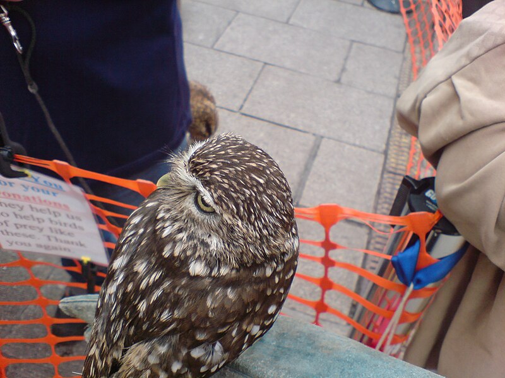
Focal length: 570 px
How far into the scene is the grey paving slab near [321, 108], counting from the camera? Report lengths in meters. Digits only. 2.10
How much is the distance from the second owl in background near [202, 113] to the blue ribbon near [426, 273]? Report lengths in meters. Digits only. 0.74
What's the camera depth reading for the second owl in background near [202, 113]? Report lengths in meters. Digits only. 1.46
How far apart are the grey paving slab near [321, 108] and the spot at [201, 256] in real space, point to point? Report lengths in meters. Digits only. 1.36
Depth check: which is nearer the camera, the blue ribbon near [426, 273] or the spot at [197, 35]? blue ribbon near [426, 273]
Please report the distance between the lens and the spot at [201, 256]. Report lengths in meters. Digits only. 0.84
